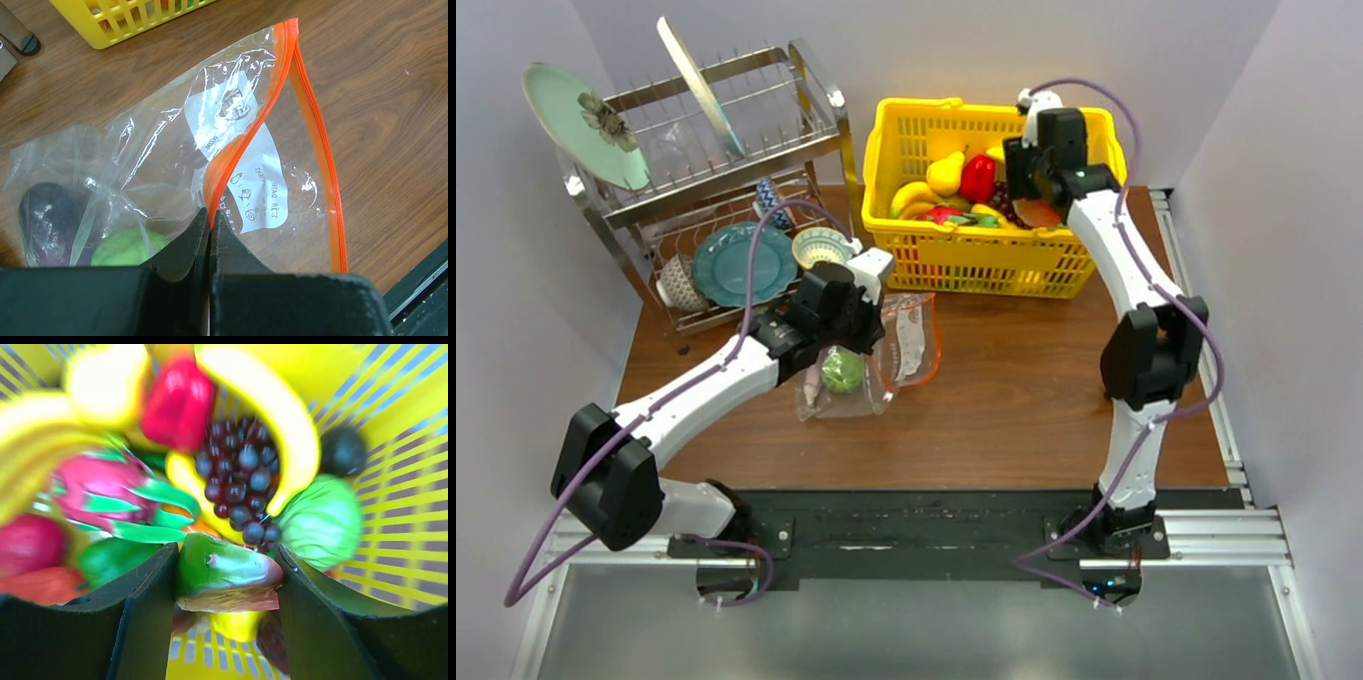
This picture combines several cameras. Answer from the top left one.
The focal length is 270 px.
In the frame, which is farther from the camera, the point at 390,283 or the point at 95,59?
the point at 390,283

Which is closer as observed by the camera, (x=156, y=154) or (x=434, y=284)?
(x=156, y=154)

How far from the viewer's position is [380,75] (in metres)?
0.342

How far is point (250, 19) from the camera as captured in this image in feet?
1.036

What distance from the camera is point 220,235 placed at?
103 millimetres

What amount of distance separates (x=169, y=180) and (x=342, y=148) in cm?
20.6

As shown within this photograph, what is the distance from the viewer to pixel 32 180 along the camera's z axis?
0.262 metres

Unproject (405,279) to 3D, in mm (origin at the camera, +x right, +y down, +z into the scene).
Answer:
(216, 134, 330)

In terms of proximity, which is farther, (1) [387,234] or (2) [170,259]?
(1) [387,234]

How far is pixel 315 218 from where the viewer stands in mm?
314

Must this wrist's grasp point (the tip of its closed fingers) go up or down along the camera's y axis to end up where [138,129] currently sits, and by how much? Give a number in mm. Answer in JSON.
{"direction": "up", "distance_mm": 65}

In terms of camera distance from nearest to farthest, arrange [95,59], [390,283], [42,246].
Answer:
[42,246] → [95,59] → [390,283]

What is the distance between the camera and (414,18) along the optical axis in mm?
357

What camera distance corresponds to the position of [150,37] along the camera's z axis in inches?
11.55

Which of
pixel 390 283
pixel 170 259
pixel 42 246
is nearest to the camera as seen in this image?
pixel 170 259

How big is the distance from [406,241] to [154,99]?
34.1 cm

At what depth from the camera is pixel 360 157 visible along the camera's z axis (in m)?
0.330

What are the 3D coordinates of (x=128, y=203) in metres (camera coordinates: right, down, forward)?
(-0.098, 0.033, 0.268)

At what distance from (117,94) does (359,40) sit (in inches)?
11.75

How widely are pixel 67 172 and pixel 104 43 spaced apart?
132 millimetres

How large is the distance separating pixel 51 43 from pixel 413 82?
428 mm

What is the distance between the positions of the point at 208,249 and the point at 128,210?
19.7 cm

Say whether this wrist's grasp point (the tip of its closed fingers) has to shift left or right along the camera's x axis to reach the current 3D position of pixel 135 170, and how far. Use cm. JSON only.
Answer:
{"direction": "left", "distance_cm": 8.4}

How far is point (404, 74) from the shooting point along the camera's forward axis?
0.349 metres

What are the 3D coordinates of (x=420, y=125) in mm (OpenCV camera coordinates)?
(248, -59, 348)

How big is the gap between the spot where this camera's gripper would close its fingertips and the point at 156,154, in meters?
0.143

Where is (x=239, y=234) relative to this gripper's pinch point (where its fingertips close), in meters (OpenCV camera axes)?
(0.020, 0.045, 0.146)
